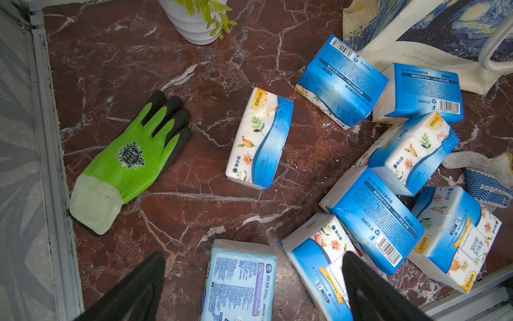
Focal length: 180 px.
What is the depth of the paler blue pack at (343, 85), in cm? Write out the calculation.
True size: about 12.8 cm
Edge pixels: (312, 60), (372, 108)
Size in the image = sqrt((372 - 312)^2 + (108 - 60)^2) = 77 px
Depth = focal length * true size / size in the image = 180 * 12.8 / 77 = 29.9 cm
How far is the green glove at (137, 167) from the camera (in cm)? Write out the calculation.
True size: about 9.4 cm
Edge pixels: (110, 143), (153, 182)
Size in the image = sqrt((153 - 110)^2 + (182 - 143)^2) = 58 px
Depth = focal length * true size / size in the image = 180 * 9.4 / 58 = 29.2 cm
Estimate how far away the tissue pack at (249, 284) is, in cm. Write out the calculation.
True size: about 9.8 cm
Edge pixels: (206, 279), (274, 287)
Size in the image = sqrt((274 - 206)^2 + (287 - 279)^2) = 68 px
Depth = focal length * true size / size in the image = 180 * 9.8 / 68 = 25.9 cm
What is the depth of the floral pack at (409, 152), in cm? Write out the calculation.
True size: about 13.9 cm
Edge pixels: (383, 181), (442, 117)
Size in the image = sqrt((442 - 383)^2 + (181 - 117)^2) = 87 px
Depth = focal length * true size / size in the image = 180 * 13.9 / 87 = 28.8 cm
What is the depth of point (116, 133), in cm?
32.3
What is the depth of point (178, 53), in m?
0.36
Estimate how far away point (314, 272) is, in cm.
25.4
